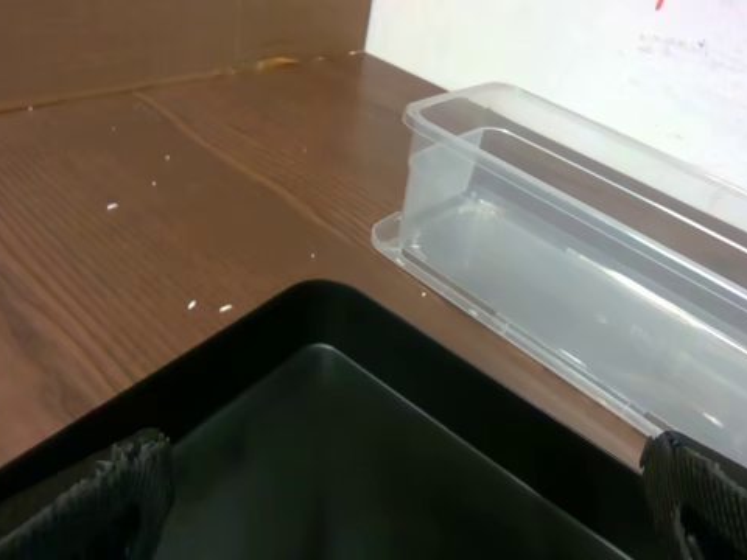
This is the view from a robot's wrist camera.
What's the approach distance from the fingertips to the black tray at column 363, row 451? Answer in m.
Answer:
0.108 metres
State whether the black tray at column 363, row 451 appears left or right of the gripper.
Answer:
left
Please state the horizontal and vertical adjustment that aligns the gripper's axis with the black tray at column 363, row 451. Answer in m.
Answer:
0.021 metres left, 0.106 metres down
